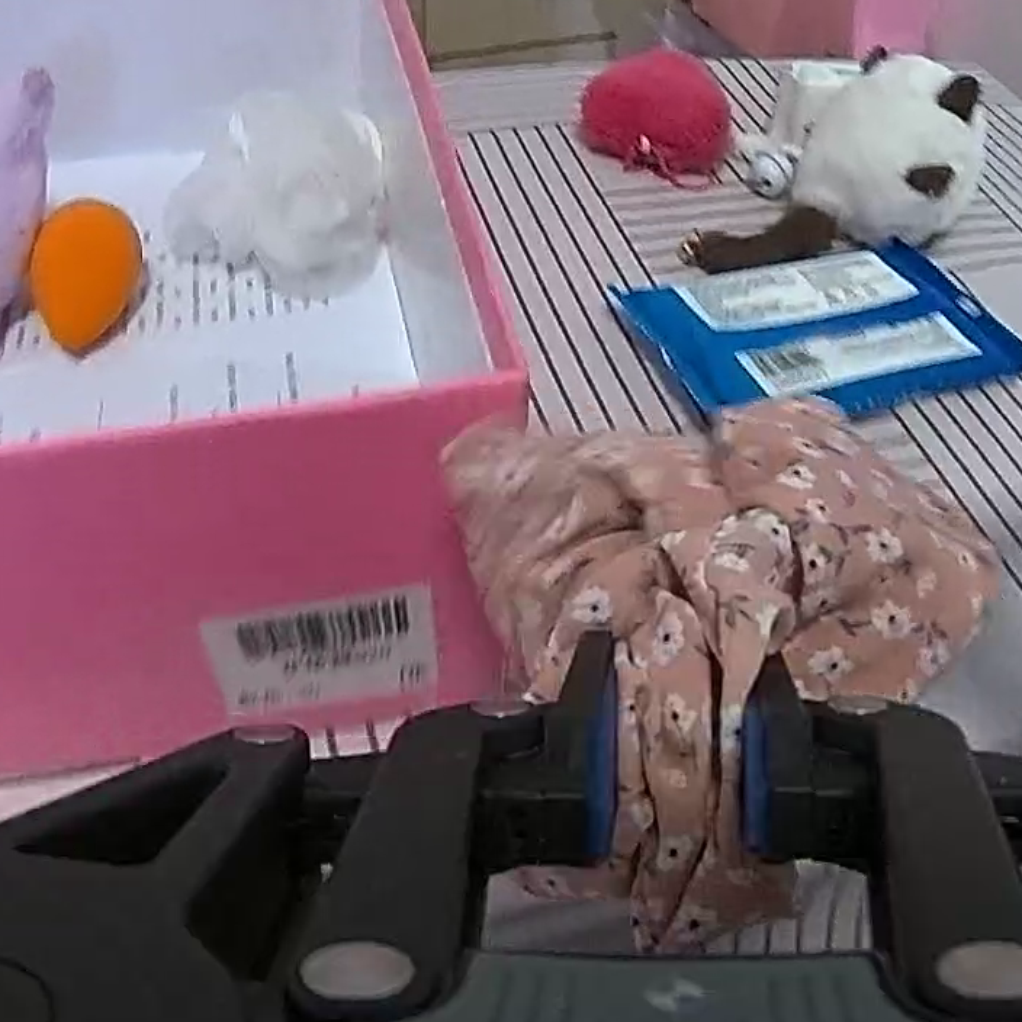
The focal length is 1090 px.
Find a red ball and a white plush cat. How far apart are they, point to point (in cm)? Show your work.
Red ball: at (653, 118), depth ≈ 44.2 cm
White plush cat: at (894, 158), depth ≈ 40.3 cm
Difference in the image plane ≈ 9.6 cm
Depth difference = 44.2 − 40.3 = 3.9 cm
Distance = √(difference in the image plane² + depth difference²) = √(9.6² + 3.9²) = 10.4 cm
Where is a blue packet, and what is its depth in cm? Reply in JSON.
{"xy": [820, 346], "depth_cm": 36.0}
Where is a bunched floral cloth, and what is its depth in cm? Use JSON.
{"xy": [726, 540], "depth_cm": 15.7}
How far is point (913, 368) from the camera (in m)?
0.36
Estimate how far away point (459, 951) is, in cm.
6.1
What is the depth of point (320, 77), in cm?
41.3
